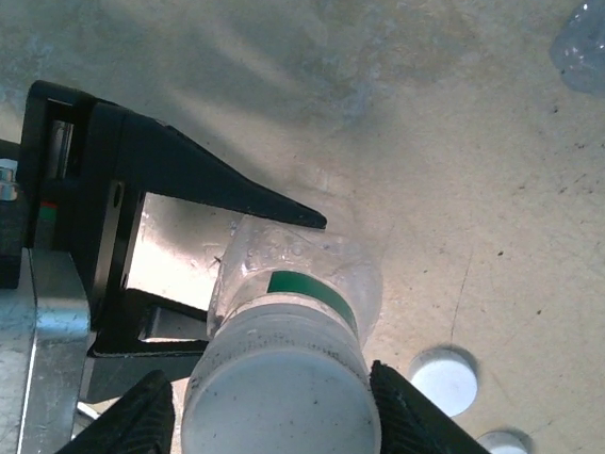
TCP to the loose cap seen at 443,378 along tool axis (millimeters): 112
sideways offset of the loose cap seen at 443,378 from fingertips (millimeters; count left as positive): -102
the white cap seen at 279,432 from gripper fingertips (millimeters): 14
